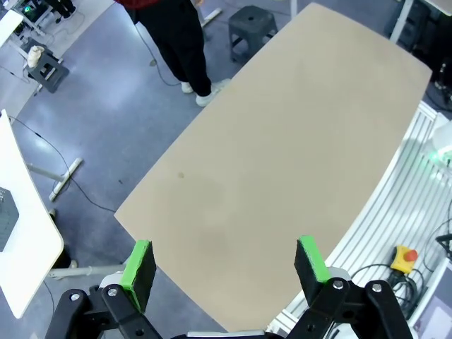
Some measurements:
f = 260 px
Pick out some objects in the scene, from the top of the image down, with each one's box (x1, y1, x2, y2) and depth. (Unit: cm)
1. beige cloth: [116, 4, 430, 331]; 75.7 cm
2. dark gray plastic stool: [229, 6, 278, 64]; 152.0 cm
3. beige cloth: [27, 46, 44, 68]; 186.7 cm
4. dark gray plastic stool: [26, 52, 69, 93]; 239.5 cm
5. white table: [268, 102, 452, 333]; 75.9 cm
6. white table: [0, 110, 64, 319]; 86.0 cm

